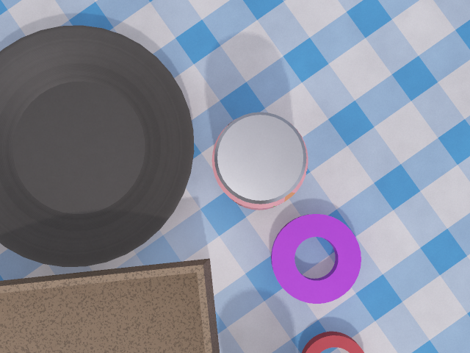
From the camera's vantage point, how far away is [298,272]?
52.8 centimetres

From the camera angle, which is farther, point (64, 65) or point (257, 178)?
point (64, 65)

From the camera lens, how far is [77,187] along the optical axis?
55.1cm

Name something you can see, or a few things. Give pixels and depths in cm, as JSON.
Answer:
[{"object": "jar", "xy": [260, 160], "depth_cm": 44.0}]

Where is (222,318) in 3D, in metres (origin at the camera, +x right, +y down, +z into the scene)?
(-0.009, 0.108, 0.546)

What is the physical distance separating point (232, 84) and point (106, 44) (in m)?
0.10

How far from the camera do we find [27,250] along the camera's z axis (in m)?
0.53

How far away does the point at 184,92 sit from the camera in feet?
1.83

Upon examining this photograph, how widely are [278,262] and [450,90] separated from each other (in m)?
0.19

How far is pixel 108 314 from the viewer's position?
1.790 feet

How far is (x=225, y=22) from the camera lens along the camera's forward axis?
0.56m

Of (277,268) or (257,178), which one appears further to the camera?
(277,268)

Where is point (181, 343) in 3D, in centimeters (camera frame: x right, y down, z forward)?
(-4.1, 12.5, 54.3)

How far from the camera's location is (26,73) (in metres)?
0.55

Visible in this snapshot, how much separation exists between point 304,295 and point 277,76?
0.550 feet

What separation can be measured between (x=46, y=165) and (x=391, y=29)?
0.28 meters

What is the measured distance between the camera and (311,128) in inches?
21.78
